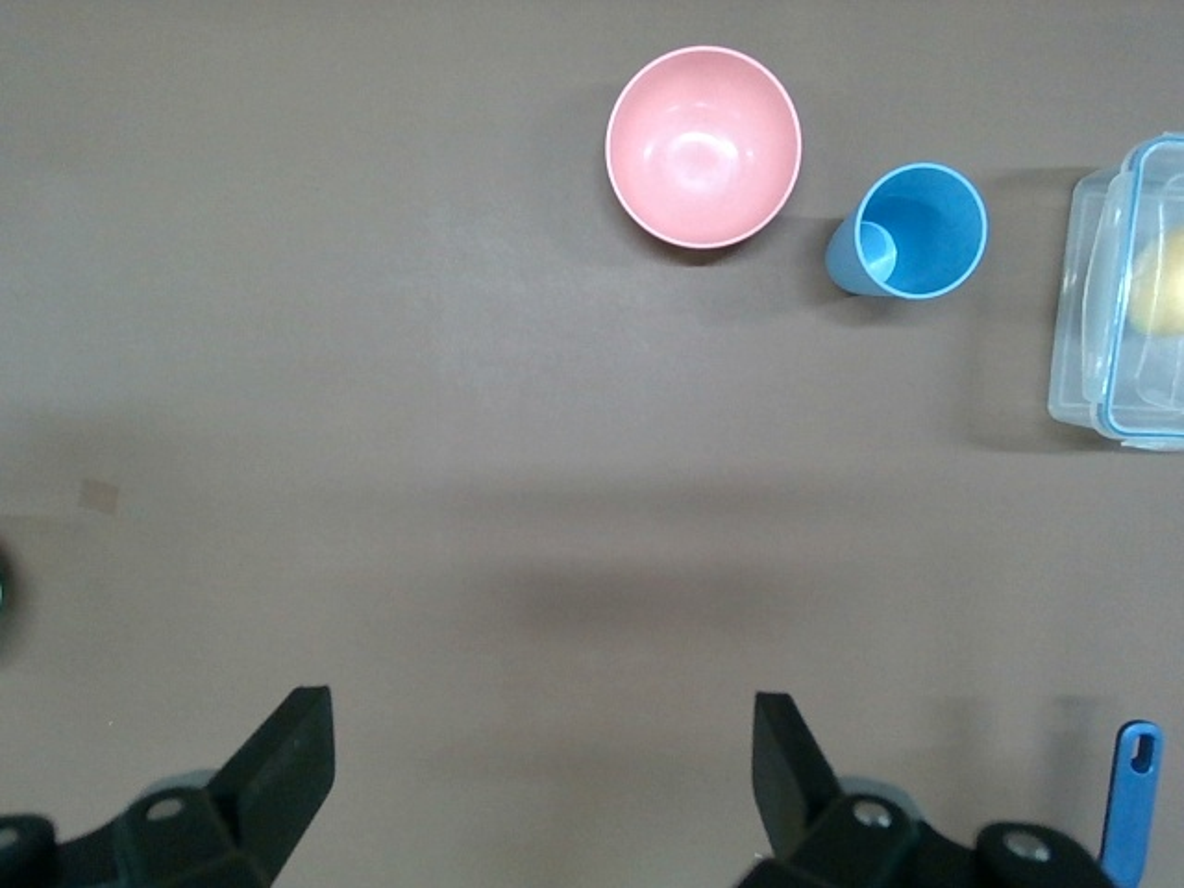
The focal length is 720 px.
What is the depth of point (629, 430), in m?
0.561
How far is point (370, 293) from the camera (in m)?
0.552
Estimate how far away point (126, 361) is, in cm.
56.0
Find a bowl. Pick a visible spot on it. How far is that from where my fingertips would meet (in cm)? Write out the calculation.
Where the fingertips would meet: at (549, 707), depth: about 16.4 cm
Bowl: at (705, 130), depth: about 52.3 cm
Ahead = object depth - fingertip depth = 52.3 - 16.4 = 35.9 cm
Right of the fingertips: about 9.1 cm
Down from the fingertips: about -29.2 cm
Distance = sqrt(ahead^2 + right^2 + down^2) = sqrt(35.9^2 + 9.1^2 + (-29.2)^2) = 47.2 cm
